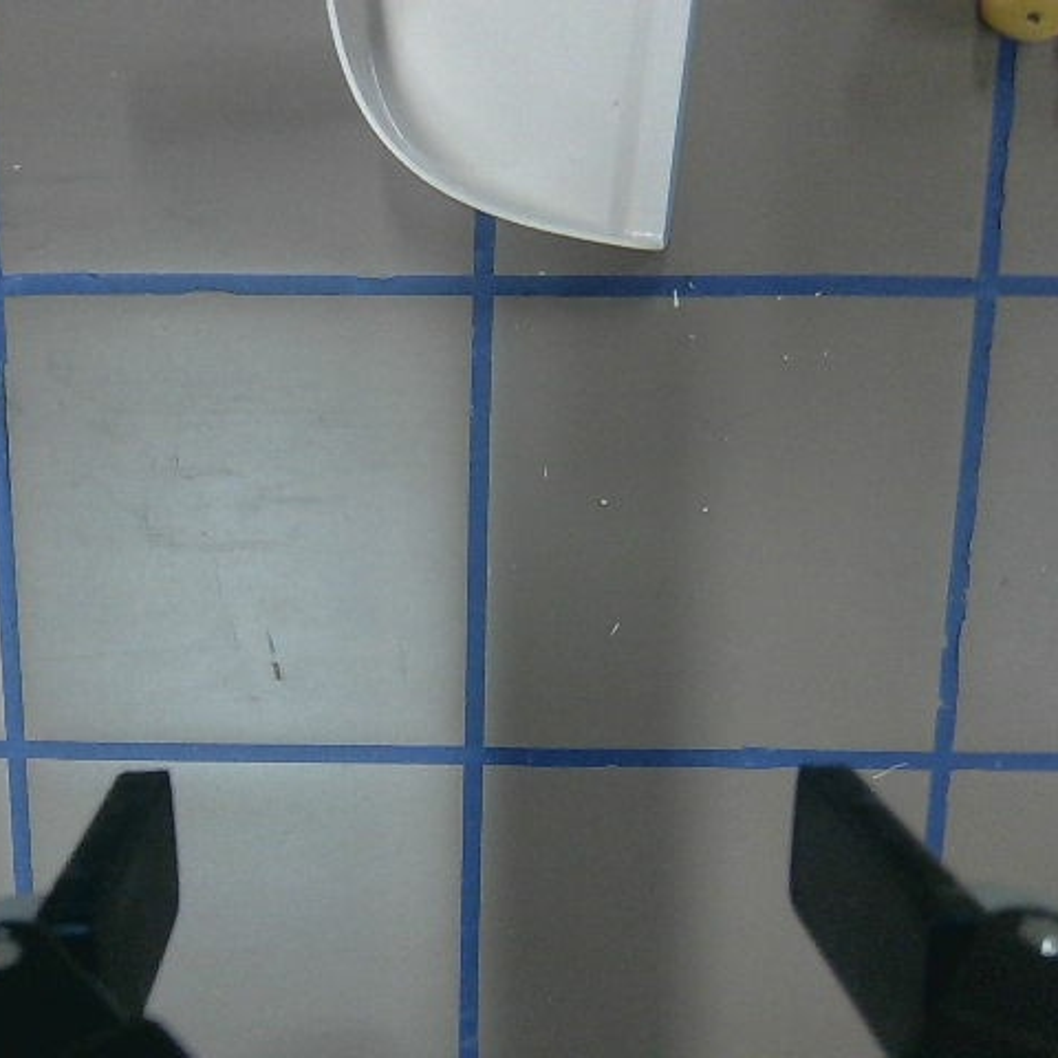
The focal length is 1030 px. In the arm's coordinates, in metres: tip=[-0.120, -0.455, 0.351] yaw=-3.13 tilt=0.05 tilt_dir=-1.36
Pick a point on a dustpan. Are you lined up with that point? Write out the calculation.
Dustpan: pixel (532, 109)
Where the gripper would land: (457, 491)
Error right in the picture ≈ 0.036 m
Error up in the picture ≈ 0.180 m
Picture right, in the arm's axes = (cos(yaw), sin(yaw)) = (cos(-3.13), sin(-3.13)) = (-1.000, -0.012)
Picture up, in the arm's axes = (-sin(yaw), cos(yaw)) = (0.012, -1.000)
Move = error right × picture right + error up × picture up = 0.036 × (-1.000, -0.012) + 0.180 × (0.012, -1.000) = (-0.034, -0.180) m
Goal = tip + move = (-0.120, -0.455) + (-0.034, -0.180) = (-0.154, -0.635) m
Distance to move = √((-0.034)² + (-0.180)²) = 0.183 m
Lined up (within 0.02 m)? 0.183 ≥ 0.02, so no
